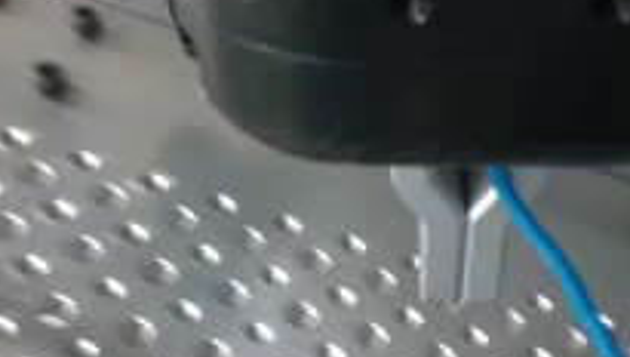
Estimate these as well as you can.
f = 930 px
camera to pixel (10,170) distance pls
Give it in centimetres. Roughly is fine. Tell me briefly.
The z-distance from the camera to pixel (10,170) is 27 centimetres.

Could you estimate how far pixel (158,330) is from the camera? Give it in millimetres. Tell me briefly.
The depth of pixel (158,330) is 242 millimetres.

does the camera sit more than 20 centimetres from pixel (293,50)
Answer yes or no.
No.

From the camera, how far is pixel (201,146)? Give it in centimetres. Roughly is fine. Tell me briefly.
Looking through the camera, pixel (201,146) is about 29 centimetres away.

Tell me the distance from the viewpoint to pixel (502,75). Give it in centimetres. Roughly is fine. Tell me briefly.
The range from the camera to pixel (502,75) is 8 centimetres.

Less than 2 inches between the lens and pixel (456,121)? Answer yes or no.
No.

